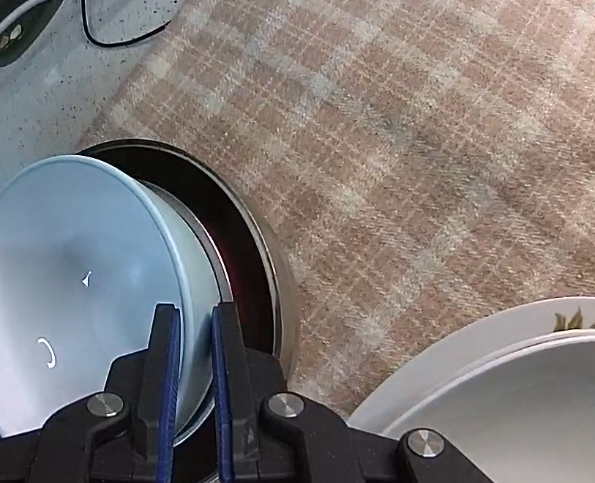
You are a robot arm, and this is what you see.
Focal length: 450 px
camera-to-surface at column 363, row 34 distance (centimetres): 21.7
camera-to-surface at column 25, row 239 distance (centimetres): 15.1
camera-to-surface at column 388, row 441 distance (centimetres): 8.1
